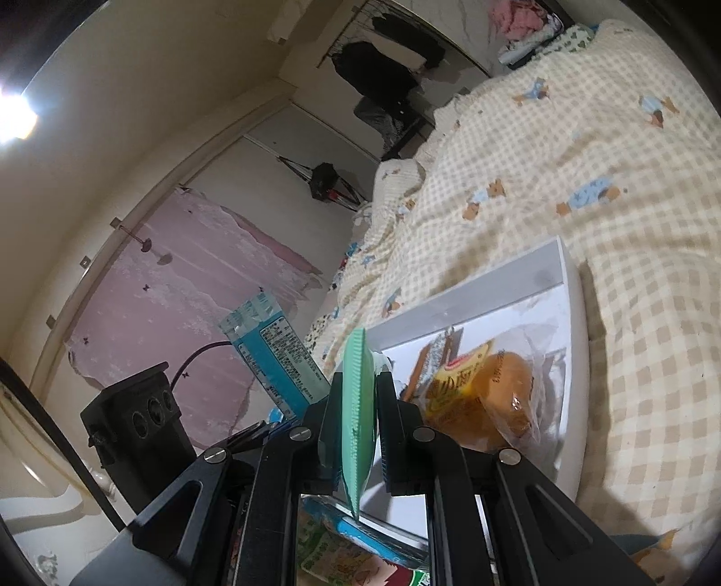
Give the depth of the blue packet @ (x=275, y=355) relative to the camera. Measure in centimetres. If something is missing from the image, reply 'absent'.
Answer:
17 cm.
What's the camera depth reading for the box @ (x=575, y=360) (centimetres)? If something is missing from the image, reply 'absent'.
Answer:
9 cm.
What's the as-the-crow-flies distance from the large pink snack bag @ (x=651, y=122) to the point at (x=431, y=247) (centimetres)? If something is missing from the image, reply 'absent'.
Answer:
absent
